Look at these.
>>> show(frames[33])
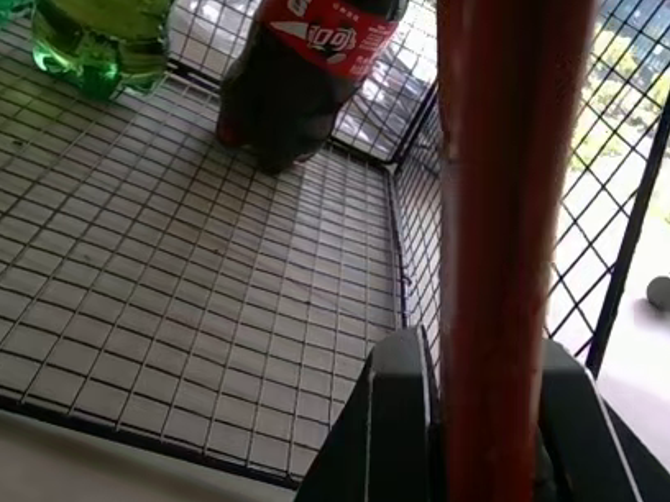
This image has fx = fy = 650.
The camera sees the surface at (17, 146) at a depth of 26.5 centimetres.
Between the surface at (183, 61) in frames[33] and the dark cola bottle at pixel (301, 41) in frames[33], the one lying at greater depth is the surface at (183, 61) in frames[33].
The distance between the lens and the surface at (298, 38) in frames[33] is 29.0 centimetres.
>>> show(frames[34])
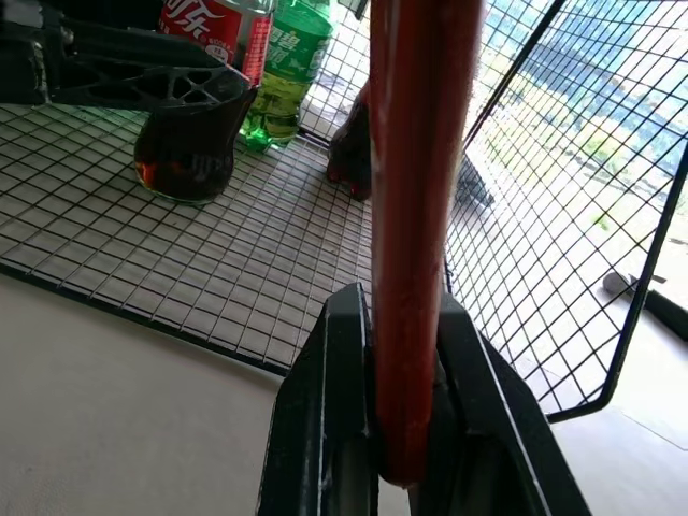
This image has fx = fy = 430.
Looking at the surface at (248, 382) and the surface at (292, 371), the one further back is the surface at (248, 382).
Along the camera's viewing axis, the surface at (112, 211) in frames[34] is 21.3 centimetres out.
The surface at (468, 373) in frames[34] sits 6.3 centimetres from the camera.
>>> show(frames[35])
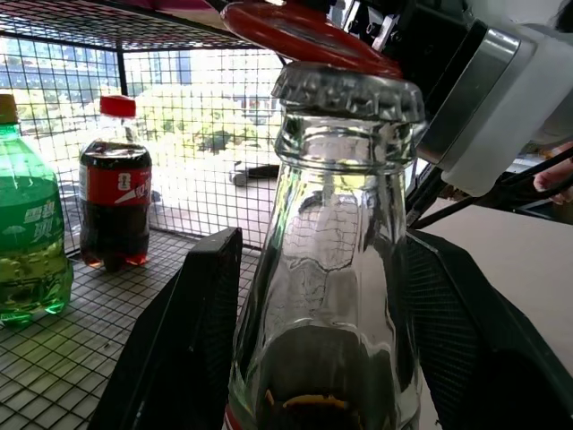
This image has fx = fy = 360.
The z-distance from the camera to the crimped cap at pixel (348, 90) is 6.7 centimetres.
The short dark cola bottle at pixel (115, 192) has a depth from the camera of 30.0 centimetres.
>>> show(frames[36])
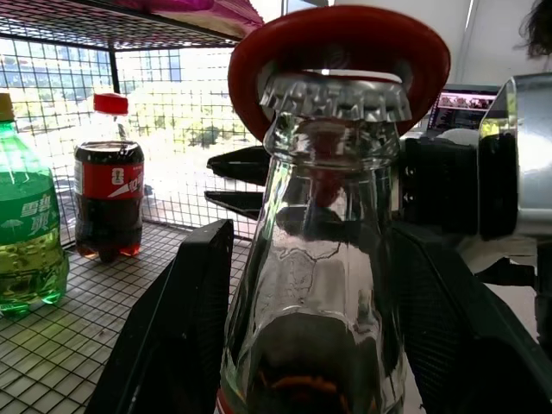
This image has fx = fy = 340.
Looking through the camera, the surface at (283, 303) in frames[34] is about 21.7 centimetres away.
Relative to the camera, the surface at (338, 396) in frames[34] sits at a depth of 6.0 centimetres.
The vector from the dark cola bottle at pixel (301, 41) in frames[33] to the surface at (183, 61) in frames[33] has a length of 10.1 centimetres.
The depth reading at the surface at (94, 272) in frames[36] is 31.0 centimetres.
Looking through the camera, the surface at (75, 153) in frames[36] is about 29.7 centimetres away.
